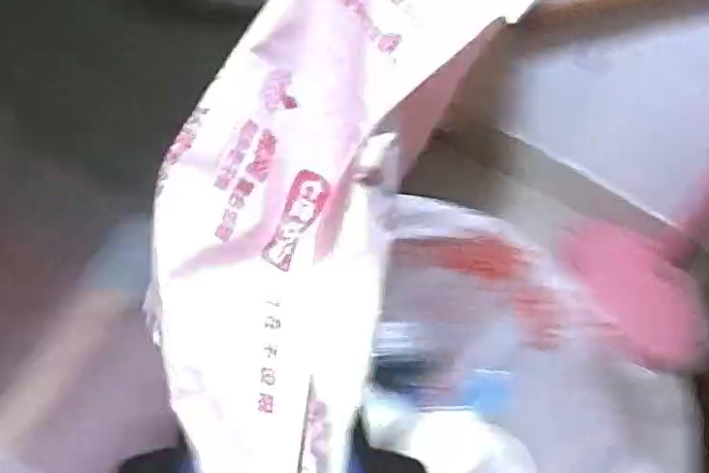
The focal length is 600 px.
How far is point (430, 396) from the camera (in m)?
0.384
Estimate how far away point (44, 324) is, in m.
0.343
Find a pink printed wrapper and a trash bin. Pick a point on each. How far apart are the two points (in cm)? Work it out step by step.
Pink printed wrapper: pixel (293, 259), depth ~ 10.0 cm
Trash bin: pixel (613, 415), depth ~ 33.9 cm
Offset in the image plane ~ 24.6 cm
Depth offset = 33.9 - 10.0 = 23.9 cm
Straight-line distance = sqrt(offset in the image plane**2 + depth offset**2) = sqrt(24.6**2 + 23.9**2) = 34.3 cm
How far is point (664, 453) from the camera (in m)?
0.829
